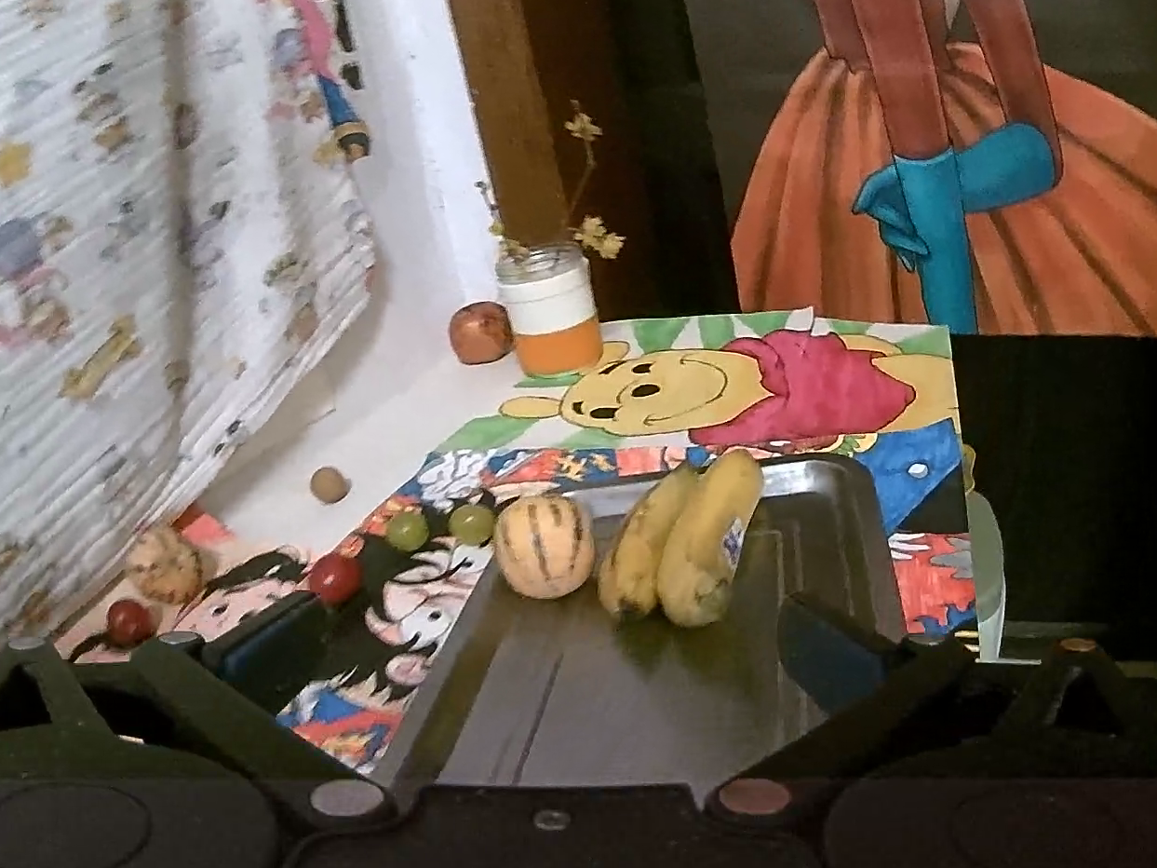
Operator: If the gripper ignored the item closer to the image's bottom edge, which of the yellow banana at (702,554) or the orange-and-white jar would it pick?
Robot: The orange-and-white jar.
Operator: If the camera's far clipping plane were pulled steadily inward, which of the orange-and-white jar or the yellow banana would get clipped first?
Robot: The orange-and-white jar.
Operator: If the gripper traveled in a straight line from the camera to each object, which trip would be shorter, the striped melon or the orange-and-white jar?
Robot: The striped melon.
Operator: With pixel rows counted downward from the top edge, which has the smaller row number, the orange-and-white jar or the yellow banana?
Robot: The orange-and-white jar.
